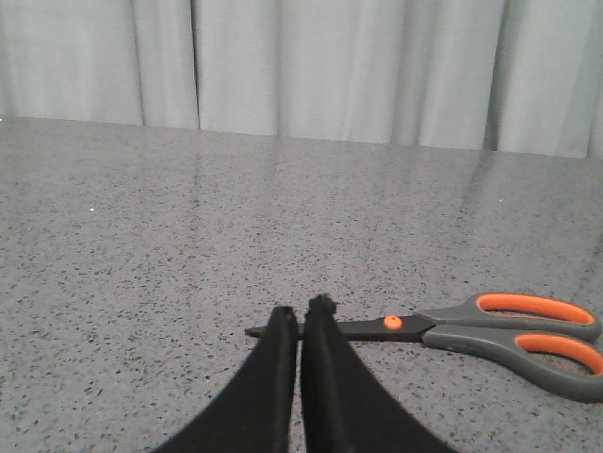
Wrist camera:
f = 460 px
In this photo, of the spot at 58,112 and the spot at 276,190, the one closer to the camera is the spot at 276,190.
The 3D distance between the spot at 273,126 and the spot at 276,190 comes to 207 mm.
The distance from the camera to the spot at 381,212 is 423 mm.
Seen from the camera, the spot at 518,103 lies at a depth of 645 mm.
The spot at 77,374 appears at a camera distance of 216 mm.
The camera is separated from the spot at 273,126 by 635 mm.
